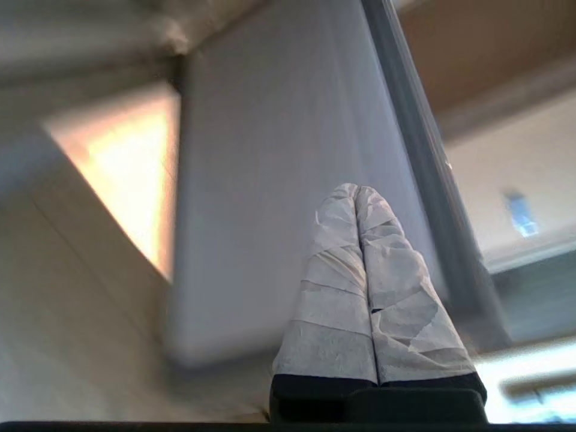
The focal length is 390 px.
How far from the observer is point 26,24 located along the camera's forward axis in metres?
0.456

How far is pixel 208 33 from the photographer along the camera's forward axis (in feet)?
2.157

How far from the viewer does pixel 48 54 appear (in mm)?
485

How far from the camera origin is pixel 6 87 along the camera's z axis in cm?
46.5

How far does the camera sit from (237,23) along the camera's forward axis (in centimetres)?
63.4

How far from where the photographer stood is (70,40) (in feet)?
1.671

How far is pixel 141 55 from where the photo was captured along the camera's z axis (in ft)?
2.064

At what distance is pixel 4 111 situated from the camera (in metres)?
0.457
